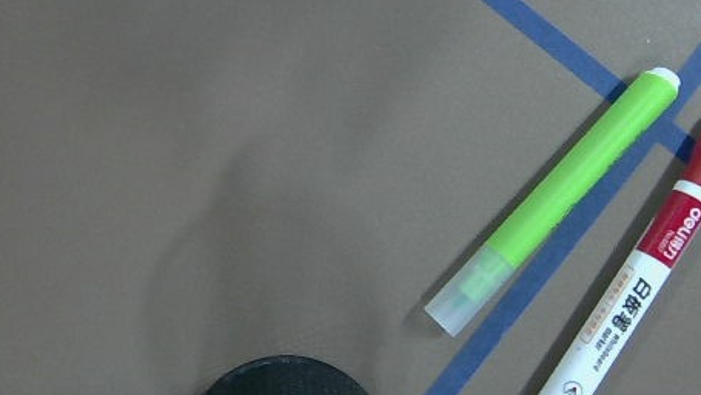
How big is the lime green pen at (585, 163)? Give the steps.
True size ~ 13.3 cm
Opposite edges: (439, 322), (671, 71)
Size in the image = sqrt((671 - 439)**2 + (322 - 71)**2) = 342 px
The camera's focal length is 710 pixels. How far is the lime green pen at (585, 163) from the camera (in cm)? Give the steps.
Depth = focal length * true size / size in the image = 710 * 13.3 / 342 = 27.6 cm
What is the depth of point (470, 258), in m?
0.281
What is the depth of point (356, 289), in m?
0.283
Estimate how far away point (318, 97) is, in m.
0.286
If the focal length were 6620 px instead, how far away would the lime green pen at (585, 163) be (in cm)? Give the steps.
Depth = focal length * true size / size in the image = 6620 * 13.3 / 342 = 257.4 cm
